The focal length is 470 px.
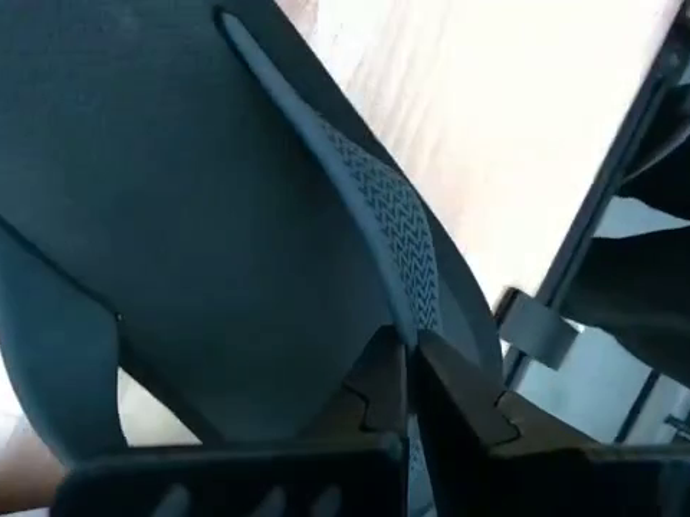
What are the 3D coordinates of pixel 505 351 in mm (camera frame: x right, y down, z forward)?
(82, 47, 232)

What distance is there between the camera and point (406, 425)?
65 mm

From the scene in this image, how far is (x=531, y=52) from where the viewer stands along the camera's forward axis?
20.3cm

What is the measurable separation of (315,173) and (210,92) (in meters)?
0.038

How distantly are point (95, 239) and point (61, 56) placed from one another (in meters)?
0.047

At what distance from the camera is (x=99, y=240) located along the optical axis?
13.4 cm

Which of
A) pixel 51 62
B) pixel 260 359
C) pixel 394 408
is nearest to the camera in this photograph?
pixel 394 408

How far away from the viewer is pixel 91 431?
0.142 metres

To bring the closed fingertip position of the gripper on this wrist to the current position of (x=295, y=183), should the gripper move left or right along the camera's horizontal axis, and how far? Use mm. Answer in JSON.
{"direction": "left", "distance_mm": 31}

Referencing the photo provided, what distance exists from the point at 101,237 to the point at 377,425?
107 mm

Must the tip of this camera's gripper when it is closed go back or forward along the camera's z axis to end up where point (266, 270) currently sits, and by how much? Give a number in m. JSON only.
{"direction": "forward", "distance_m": 0.045}

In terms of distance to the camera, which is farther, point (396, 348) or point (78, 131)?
point (78, 131)

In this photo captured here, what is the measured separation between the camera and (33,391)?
0.130m

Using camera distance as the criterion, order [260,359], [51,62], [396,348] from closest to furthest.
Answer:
1. [396,348]
2. [51,62]
3. [260,359]

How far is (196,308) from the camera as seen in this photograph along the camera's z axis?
0.149m

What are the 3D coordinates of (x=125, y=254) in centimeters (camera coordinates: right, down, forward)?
(-6.3, -0.1, 13.8)

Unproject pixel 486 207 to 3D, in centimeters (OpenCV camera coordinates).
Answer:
(6.5, -2.3, 21.2)

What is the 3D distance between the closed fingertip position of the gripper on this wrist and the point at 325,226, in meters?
0.060

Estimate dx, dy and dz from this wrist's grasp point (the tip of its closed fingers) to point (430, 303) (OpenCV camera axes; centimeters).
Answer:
(0.5, -0.9, 0.3)

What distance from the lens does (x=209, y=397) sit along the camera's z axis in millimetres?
158

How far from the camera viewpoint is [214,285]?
14.9 centimetres

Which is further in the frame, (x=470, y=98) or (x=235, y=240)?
(x=470, y=98)

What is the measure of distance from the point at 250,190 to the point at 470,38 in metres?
0.117

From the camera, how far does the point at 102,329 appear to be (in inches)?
5.50

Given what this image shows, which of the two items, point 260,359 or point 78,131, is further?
point 260,359

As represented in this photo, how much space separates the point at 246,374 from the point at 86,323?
2.03 inches
